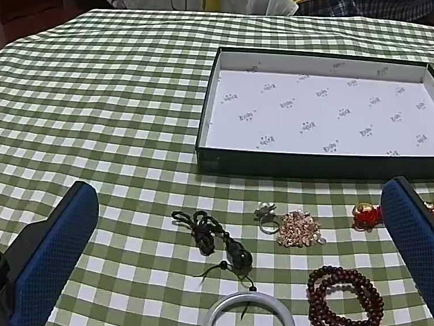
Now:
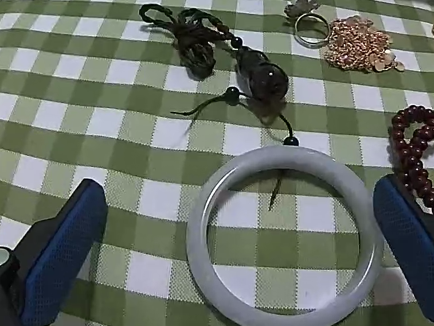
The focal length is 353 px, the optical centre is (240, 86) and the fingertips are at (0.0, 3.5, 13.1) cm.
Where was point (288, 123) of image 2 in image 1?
[251, 279]
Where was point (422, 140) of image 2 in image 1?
[327, 285]
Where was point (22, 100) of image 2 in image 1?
[107, 262]
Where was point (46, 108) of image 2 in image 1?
[123, 267]
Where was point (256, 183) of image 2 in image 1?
[234, 308]
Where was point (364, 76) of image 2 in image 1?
[298, 249]
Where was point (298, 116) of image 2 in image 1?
[258, 275]
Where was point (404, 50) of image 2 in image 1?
[328, 229]
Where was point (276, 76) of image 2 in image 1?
[245, 257]
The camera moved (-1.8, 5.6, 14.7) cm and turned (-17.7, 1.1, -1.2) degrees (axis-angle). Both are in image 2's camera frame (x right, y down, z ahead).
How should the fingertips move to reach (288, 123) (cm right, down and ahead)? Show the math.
In image 1: (251, 279)
Lens distortion: large, but it has little effect on this depth
Without the rotation = (251, 279) rotated by (17.7, -1.1, 1.2) degrees = (241, 154)
Disparity in x = 241 - 288 = -47 px
Pixels from centre = 241 - 240 = 1 px
Depth = (focal length × move right - pixels from centre × move ahead) / disparity = (353 × (-1.8) - 1 × 14.7) / (-47) = (-635.4 - 14.7) / (-47) = -650.1 / (-47) = 13.8 cm
Right of the camera = (x - centre x) × depth / focal length = (288 - 240) × 13.8 / 353 = 1.9 cm
Down from the camera = (y - centre y) × depth / focal length = (123 - 86) × 13.8 / 353 = 1.4 cm
Offset = (right, down, depth) - fingertips = (1.9, 1.4, 13.8) - (0.0, 3.5, 13.1) = (1.9, -2.1, 0.7) cm
Is that point where the fingertips would close? maybe
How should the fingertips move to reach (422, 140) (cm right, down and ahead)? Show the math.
In image 1: (327, 285)
Lens distortion: large, but it has little effect on this depth
Without the rotation = (327, 285) rotated by (17.7, -1.1, 1.2) degrees = (308, 160)
Disparity in x = 308 - 422 = -114 px
Pixels from centre = 308 - 240 = 68 px
Depth = (focal length × move right - pixels from centre × move ahead) / disparity = (353 × (-1.8) - 68 × 14.7) / (-114) = (-635.4 - 999.6) / (-114) = -1635 / (-114) = 14.3 cm
Right of the camera ≈ 8.2 cm
Down from the camera ≈ 2.5 cm
Offset = (right, down, depth) - fingertips = (8.2, 2.5, 14.3) - (0.0, 3.5, 13.1) = (8.2, -1.0, 1.2) cm
Is that point where the fingertips would close? no
